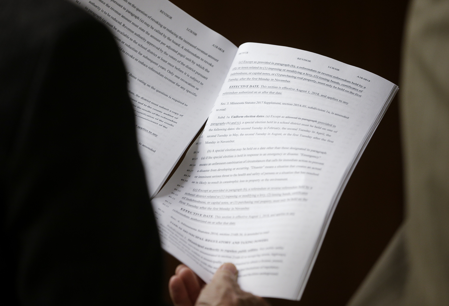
Q1. i need the depth for the open booklet page at (271,167)
A1. About 47 centimeters.

Q2. Which one is more in the foreground, pixel (352,46) or pixel (298,98)?
A2. Pixel (298,98).

Q3. Need depth of pixel (296,28) from the camera.
A3. About 61 centimeters.

Q4. Please tell me the depth of pixel (310,22) as seen from the camera.
A4. About 61 centimeters.

